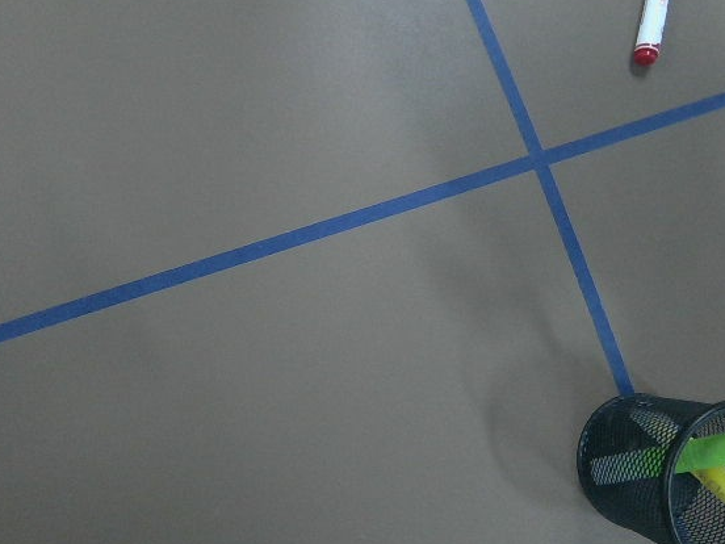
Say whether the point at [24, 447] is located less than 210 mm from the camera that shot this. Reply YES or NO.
NO.
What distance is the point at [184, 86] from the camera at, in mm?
379
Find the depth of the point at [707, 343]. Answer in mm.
399
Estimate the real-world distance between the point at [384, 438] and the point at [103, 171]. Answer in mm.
233
